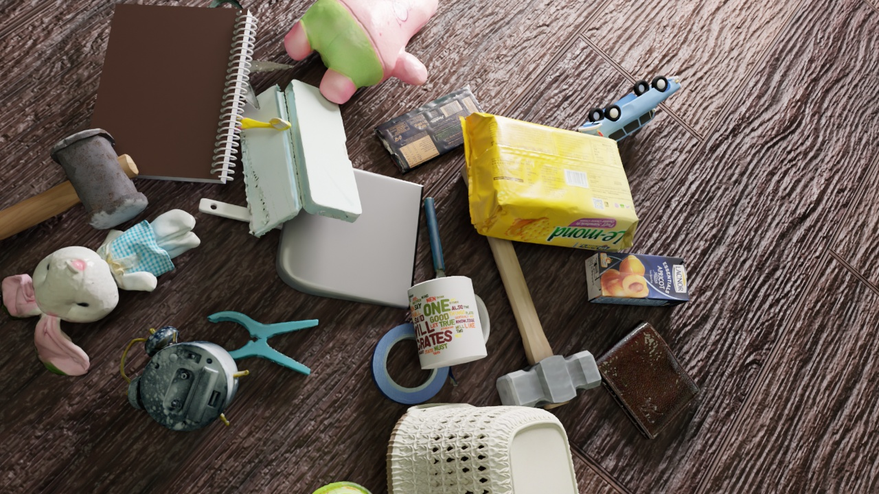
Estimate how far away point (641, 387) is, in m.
0.79
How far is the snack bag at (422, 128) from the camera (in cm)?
83.5
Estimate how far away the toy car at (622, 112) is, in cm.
89.1
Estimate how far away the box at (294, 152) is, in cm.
73.5
